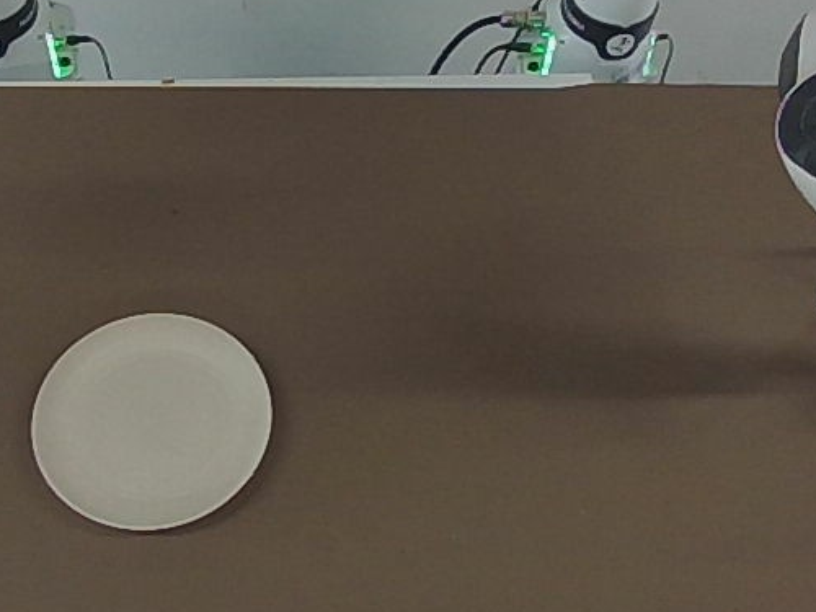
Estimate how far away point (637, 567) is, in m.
0.899
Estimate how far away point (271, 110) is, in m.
1.224
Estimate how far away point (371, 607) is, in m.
0.877
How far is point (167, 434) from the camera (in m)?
0.959
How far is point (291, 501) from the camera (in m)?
0.929
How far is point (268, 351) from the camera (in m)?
1.022
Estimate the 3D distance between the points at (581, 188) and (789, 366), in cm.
29.6
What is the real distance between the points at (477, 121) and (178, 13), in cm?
90.7
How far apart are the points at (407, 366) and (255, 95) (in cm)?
42.3
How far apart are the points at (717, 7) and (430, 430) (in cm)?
140.3
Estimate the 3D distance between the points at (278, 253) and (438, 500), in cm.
32.5
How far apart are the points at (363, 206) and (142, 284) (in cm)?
26.5
